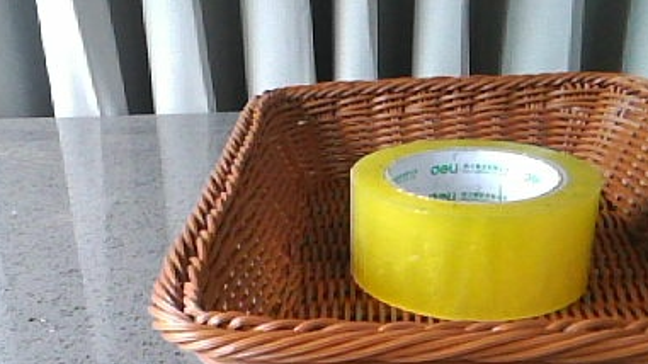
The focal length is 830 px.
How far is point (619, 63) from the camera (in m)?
0.759
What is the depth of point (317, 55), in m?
0.758
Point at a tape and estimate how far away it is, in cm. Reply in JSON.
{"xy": [470, 228], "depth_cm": 33.8}
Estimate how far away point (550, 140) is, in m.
0.523
